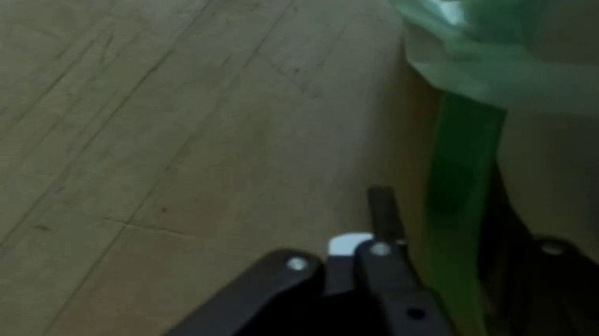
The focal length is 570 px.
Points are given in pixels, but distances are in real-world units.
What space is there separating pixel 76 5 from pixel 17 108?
3.9 cm

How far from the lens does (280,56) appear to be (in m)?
0.215

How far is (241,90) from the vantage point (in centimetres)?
20.4

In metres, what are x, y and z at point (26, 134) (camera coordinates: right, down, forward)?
(-0.079, -0.010, 0.169)

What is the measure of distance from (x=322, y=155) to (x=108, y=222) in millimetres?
79

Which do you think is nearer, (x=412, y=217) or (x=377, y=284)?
(x=377, y=284)

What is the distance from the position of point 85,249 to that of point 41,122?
4.0 cm

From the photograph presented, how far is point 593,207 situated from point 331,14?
0.434 feet

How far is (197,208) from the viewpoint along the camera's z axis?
0.610ft

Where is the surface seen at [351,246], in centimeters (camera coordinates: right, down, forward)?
(1.2, 1.9, 13.7)

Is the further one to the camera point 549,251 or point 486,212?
point 486,212

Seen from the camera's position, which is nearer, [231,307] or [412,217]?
[231,307]

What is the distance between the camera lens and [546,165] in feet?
0.467

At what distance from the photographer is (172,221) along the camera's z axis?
0.182 meters

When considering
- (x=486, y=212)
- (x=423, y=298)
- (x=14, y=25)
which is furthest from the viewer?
(x=14, y=25)

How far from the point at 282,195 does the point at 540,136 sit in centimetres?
9.0

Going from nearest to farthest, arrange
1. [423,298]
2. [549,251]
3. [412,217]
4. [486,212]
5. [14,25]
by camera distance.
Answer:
[423,298], [549,251], [486,212], [14,25], [412,217]

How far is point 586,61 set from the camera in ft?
0.387

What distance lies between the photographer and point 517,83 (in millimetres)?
129

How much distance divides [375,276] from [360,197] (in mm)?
100

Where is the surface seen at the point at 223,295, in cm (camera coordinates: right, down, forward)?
(-1.4, 2.4, 11.0)

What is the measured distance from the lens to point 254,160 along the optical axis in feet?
0.653

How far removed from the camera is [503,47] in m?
0.129
